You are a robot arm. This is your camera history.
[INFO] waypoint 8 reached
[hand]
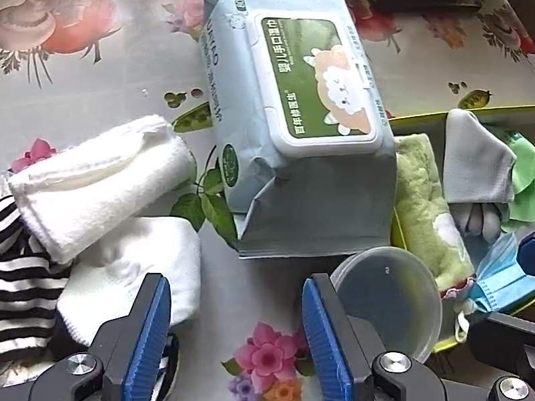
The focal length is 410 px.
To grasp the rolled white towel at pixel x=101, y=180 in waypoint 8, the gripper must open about 4.6 cm.
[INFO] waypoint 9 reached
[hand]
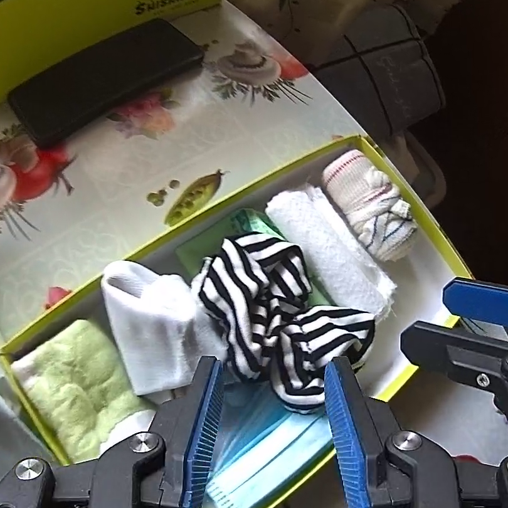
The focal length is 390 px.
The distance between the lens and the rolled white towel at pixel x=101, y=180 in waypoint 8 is 20.2 cm.
